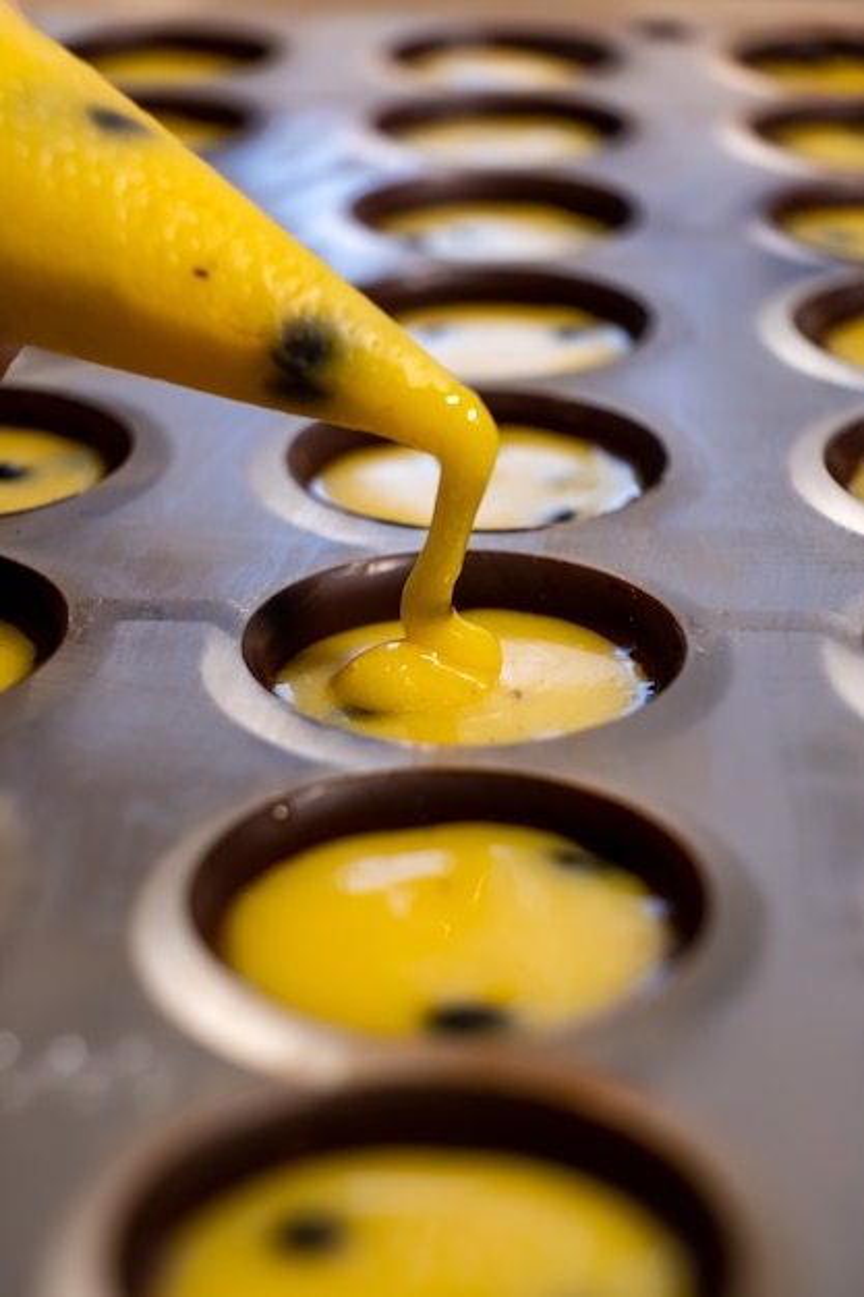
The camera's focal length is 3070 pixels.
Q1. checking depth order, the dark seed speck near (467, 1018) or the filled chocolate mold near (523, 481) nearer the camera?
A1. the dark seed speck

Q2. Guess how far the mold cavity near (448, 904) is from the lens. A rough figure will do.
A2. about 18 centimetres

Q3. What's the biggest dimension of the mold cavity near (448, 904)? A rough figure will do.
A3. about 3 centimetres

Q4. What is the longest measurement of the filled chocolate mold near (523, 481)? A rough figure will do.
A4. about 3 centimetres

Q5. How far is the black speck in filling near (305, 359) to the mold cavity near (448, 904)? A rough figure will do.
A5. about 3 centimetres

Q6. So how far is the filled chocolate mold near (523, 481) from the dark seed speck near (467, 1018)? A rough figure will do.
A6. about 8 centimetres

